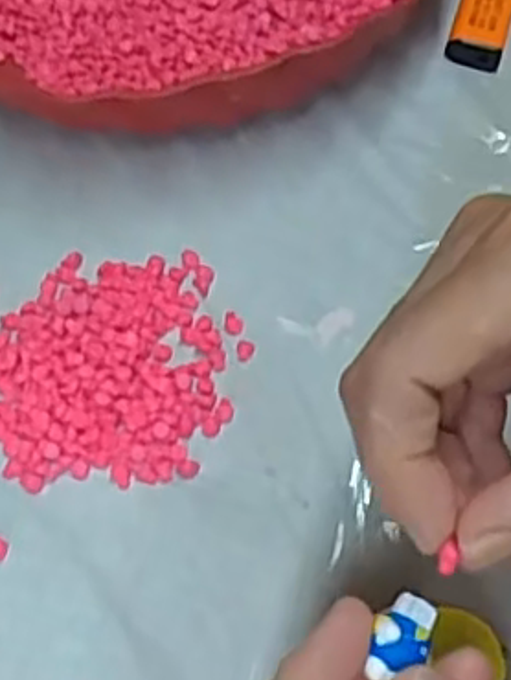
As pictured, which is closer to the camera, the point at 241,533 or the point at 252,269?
the point at 241,533

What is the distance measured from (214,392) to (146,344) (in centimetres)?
3.0

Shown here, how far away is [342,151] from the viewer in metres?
0.41

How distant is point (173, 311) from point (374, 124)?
118 millimetres

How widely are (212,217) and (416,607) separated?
19.3cm

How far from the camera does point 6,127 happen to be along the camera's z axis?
412mm

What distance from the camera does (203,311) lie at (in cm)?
36.9

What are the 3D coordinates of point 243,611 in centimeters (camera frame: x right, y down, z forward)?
(-0.4, 8.2, 31.5)

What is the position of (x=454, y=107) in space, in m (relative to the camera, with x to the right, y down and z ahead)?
(0.081, -0.094, 0.421)

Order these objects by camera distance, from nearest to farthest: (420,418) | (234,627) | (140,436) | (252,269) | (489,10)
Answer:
(420,418)
(234,627)
(140,436)
(252,269)
(489,10)

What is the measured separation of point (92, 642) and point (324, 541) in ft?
0.26

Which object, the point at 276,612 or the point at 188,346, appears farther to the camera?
the point at 188,346

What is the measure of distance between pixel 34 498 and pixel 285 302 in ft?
0.37

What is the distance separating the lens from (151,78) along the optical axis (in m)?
0.42

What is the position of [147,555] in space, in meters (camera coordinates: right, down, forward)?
(-0.034, 0.067, 0.324)

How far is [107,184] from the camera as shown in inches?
15.58

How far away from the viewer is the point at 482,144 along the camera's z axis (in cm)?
41.0

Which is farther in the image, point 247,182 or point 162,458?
point 247,182

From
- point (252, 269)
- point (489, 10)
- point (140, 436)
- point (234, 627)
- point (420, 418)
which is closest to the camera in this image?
point (420, 418)

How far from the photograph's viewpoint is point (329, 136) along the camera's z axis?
16.32 inches

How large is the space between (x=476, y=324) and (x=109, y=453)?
6.28 inches

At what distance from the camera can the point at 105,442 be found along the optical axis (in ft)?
1.12

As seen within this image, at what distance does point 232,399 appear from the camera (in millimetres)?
354
